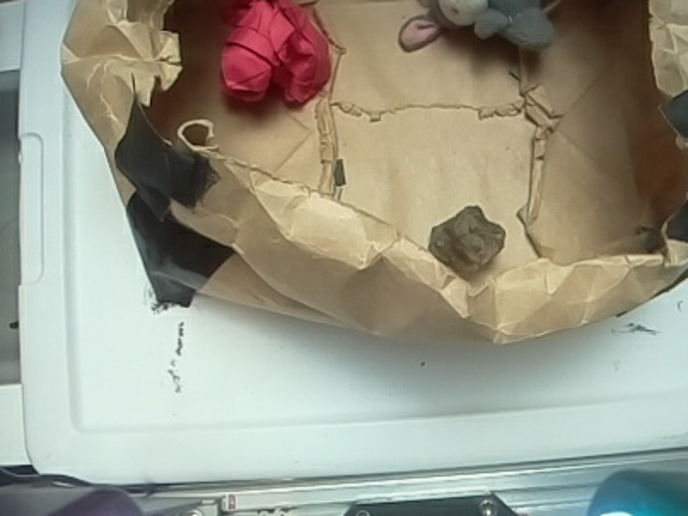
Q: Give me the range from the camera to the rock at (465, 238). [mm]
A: Approx. 267 mm
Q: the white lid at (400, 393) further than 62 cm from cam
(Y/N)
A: N
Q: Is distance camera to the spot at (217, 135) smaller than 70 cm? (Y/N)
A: Y
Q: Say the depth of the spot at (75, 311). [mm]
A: Approx. 296 mm
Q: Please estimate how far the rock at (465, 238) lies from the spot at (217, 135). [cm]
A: Approx. 14.4 cm
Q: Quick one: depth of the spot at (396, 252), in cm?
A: Approx. 18.3 cm
